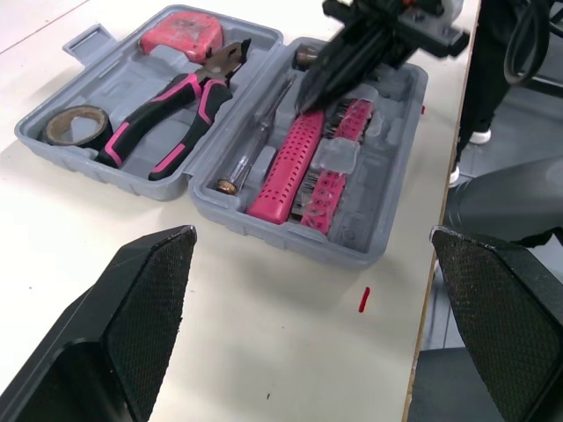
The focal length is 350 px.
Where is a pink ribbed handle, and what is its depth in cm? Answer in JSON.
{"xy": [270, 207], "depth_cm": 20.1}
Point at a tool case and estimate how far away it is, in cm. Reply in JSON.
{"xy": [120, 78], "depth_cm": 27.4}
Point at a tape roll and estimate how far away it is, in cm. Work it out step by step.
Position in the image: (62, 131)
Edges: (48, 122), (112, 130)
Size in the image = sqrt((112 - 48)^2 + (130 - 122)^2) = 64 px
Physical size ≈ 4.3 cm
Depth = focal length * physical size / size in the image = 350 * 4.3 / 64 = 23.5 cm
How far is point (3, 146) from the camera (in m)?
0.235
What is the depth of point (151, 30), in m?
0.300
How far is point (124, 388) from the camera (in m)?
0.062
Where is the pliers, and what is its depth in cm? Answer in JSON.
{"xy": [206, 83], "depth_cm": 26.2}
